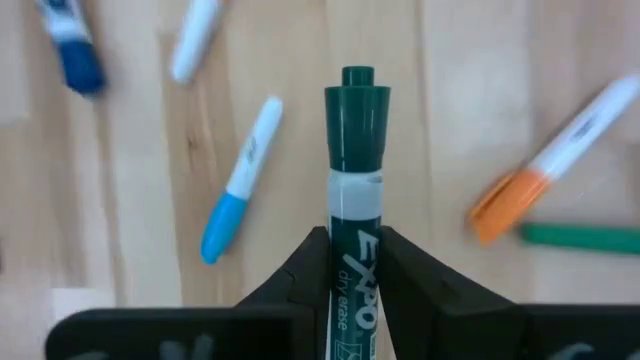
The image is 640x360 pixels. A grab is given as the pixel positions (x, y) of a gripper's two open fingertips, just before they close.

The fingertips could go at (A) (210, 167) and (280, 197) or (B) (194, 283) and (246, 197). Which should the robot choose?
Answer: A

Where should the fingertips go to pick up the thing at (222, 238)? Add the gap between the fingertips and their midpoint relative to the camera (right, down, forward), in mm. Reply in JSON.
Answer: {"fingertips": [[215, 168], [275, 197]], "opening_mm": 35, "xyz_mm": [-38, 1, 165]}

